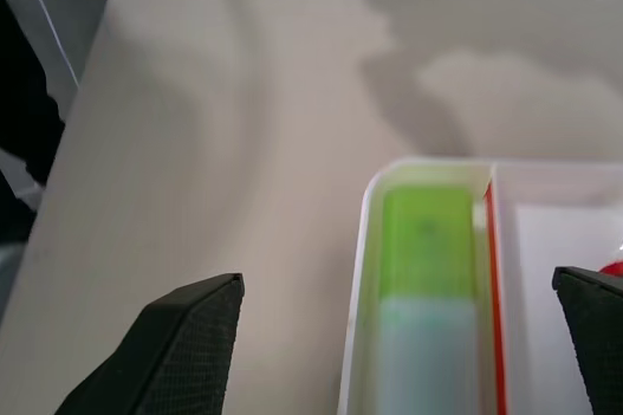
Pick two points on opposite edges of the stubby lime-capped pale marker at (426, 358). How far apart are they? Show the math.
Actual span ~ 2.9 cm
Opposite edges: (377, 358), (477, 358)
Span in pixels = 477 - 377 = 100 px
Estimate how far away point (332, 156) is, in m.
0.179
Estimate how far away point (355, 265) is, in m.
0.152
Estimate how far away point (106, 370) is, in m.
0.062
